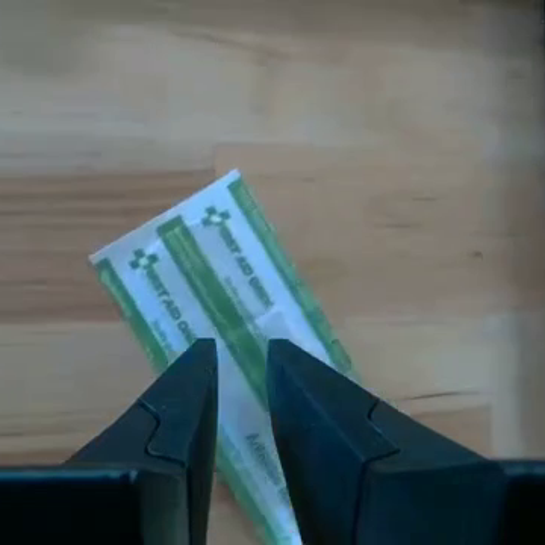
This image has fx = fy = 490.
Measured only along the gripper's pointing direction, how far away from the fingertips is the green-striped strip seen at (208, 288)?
Approximately 18 mm
